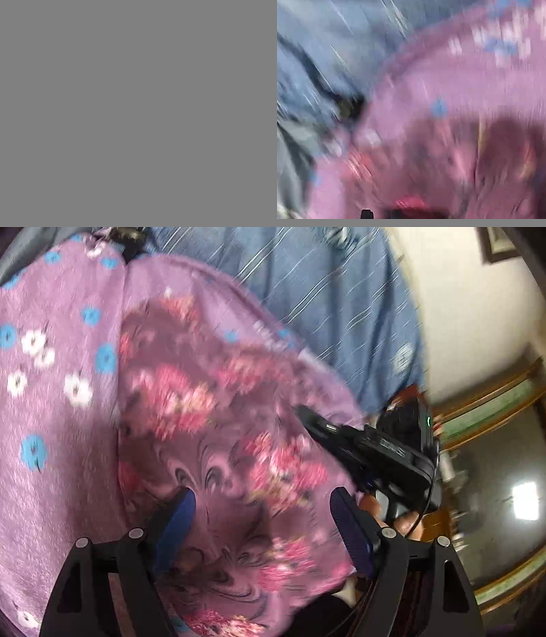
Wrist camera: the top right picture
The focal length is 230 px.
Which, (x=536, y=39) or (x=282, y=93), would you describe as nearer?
(x=536, y=39)

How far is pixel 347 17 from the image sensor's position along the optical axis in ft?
1.197

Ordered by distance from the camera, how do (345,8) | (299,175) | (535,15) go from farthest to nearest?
(299,175), (345,8), (535,15)

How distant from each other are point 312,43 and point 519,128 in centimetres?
41.2

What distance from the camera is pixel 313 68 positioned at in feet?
1.487

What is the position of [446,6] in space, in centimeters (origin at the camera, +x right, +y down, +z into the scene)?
(5.4, -15.0, 30.4)

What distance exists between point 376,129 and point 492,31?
0.219 metres

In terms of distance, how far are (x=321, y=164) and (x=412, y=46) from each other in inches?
10.58

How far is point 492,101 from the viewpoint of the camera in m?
0.197

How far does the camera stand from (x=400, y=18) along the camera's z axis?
1.107 ft

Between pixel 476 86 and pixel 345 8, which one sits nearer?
pixel 476 86

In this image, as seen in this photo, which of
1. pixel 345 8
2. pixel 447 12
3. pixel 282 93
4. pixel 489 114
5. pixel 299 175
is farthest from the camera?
pixel 282 93

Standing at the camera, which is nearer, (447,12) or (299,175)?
(447,12)

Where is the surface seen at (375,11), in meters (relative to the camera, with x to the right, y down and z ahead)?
(-0.052, -0.163, 0.343)

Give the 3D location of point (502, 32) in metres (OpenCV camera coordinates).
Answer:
(0.111, -0.097, 0.249)

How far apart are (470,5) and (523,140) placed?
21.7 centimetres

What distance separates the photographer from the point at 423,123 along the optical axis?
25.0cm

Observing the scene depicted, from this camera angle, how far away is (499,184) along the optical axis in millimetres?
147

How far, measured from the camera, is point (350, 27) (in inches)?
14.71

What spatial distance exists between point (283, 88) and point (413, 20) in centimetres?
38.2

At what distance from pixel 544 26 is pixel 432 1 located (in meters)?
0.162

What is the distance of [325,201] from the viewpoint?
32.3 centimetres

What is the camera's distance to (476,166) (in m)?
0.168
